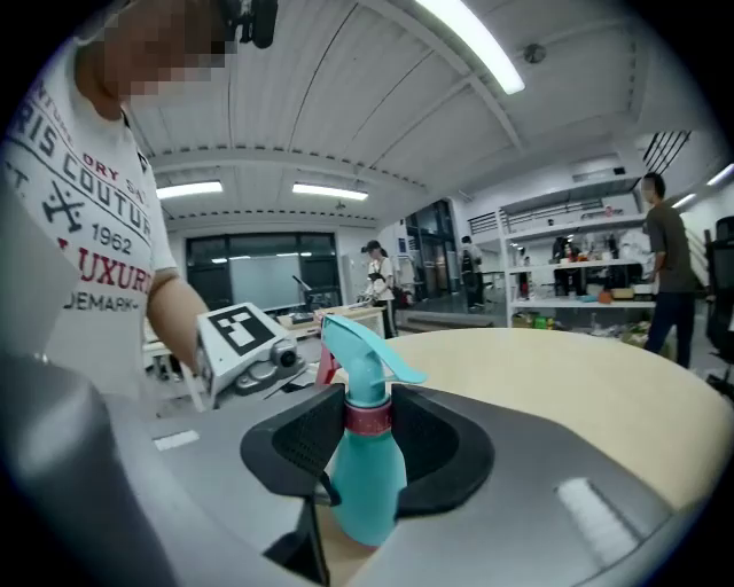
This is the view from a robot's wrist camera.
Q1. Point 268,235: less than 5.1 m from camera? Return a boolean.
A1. true

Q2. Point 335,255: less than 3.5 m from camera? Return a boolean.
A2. false

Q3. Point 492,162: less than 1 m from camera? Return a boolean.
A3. false

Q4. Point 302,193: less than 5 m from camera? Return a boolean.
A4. true

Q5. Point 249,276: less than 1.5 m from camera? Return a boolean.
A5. false

